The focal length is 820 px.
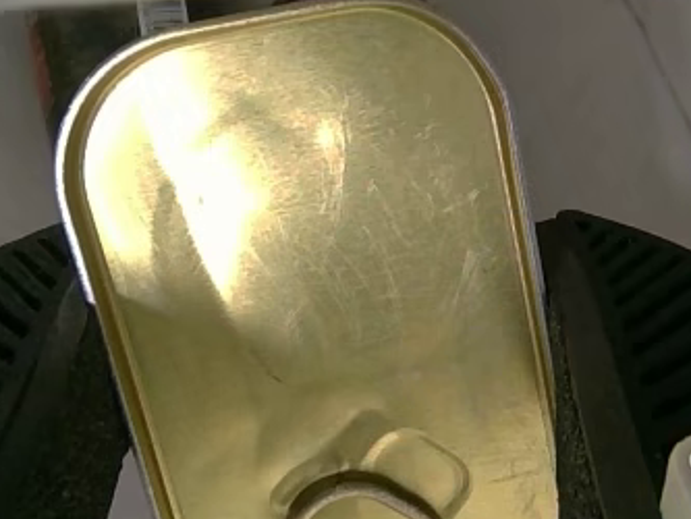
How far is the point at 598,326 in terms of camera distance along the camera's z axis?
0.090 metres

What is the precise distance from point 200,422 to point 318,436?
1.5 cm

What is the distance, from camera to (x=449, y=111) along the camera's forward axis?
3.81 inches

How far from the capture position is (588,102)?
0.891 feet

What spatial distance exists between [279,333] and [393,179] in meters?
0.023

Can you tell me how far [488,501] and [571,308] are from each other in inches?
1.14

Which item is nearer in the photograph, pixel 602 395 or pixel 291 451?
pixel 602 395

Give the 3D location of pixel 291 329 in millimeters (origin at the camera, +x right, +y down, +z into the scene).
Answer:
(-6, 8, 101)

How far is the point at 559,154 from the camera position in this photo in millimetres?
266

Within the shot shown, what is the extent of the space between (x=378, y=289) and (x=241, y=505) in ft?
0.104

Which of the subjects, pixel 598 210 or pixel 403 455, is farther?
pixel 598 210

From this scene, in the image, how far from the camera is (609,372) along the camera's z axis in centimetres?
8.3

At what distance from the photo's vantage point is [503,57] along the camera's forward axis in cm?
28.4

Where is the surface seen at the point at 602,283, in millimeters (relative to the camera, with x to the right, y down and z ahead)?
(31, 3, 97)

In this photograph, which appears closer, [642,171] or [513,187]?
[513,187]

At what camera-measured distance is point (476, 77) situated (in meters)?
0.096

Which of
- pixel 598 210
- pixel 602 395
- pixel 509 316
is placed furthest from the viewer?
pixel 598 210

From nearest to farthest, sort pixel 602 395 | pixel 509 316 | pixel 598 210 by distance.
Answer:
1. pixel 602 395
2. pixel 509 316
3. pixel 598 210

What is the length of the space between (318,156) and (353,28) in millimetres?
16

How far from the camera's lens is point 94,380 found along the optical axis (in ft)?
0.326

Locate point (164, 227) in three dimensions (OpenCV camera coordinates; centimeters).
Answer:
(-2.1, -0.4, 9.8)

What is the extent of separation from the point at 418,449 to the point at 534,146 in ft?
0.601

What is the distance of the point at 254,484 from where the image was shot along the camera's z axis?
0.105 m
